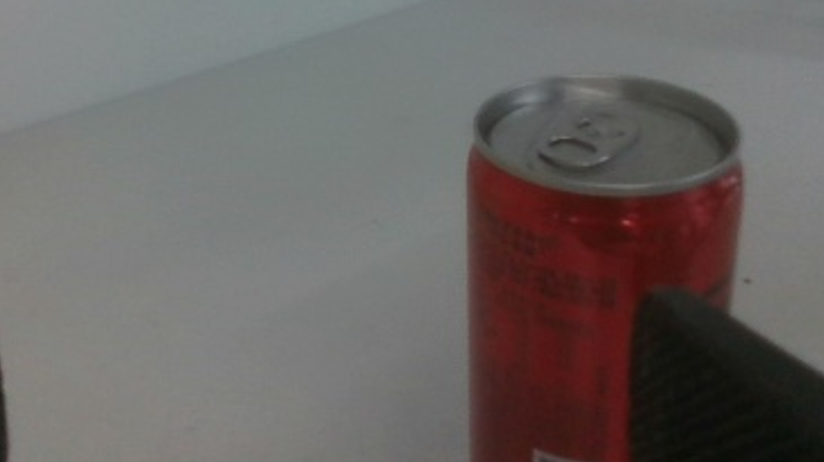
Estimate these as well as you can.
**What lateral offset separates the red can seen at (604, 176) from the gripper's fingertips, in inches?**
2.3 right

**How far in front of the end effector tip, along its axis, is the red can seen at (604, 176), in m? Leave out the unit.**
0.087

